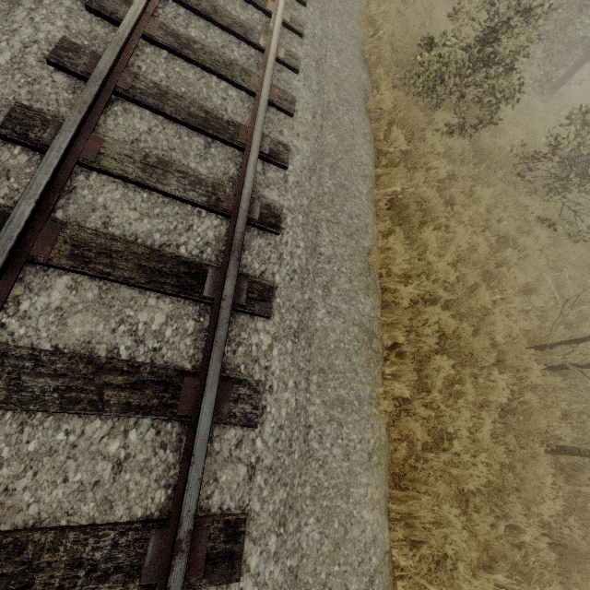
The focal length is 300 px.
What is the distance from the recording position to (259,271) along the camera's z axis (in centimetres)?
307

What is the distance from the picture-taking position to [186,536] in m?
1.90

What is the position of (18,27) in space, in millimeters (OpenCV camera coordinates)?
(-2658, -2578, 2840)

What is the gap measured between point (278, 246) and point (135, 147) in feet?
5.49

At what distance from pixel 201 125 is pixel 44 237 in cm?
199

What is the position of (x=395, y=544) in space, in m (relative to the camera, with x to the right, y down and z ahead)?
(1.09, 2.70, 3.20)

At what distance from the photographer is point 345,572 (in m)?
2.61

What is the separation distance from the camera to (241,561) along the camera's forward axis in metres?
2.13

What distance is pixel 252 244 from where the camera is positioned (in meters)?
3.14

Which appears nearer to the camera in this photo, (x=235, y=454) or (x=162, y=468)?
(x=162, y=468)

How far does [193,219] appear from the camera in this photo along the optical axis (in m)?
2.93

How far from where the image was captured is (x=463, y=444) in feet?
13.0

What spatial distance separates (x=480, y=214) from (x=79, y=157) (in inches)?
260

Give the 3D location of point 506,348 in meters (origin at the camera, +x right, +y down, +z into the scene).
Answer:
(3.52, 0.90, 4.91)

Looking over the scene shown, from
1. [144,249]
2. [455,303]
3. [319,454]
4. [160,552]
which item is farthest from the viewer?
[455,303]

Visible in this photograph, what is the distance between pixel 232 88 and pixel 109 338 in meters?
3.41

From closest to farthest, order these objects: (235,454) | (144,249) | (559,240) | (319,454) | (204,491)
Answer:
(204,491)
(235,454)
(144,249)
(319,454)
(559,240)

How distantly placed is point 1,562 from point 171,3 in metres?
5.70

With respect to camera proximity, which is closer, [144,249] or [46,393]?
[46,393]

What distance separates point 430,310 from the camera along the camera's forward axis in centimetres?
425

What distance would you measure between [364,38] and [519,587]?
9695mm

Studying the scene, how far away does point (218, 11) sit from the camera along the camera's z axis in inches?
162

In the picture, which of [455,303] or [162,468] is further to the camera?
[455,303]
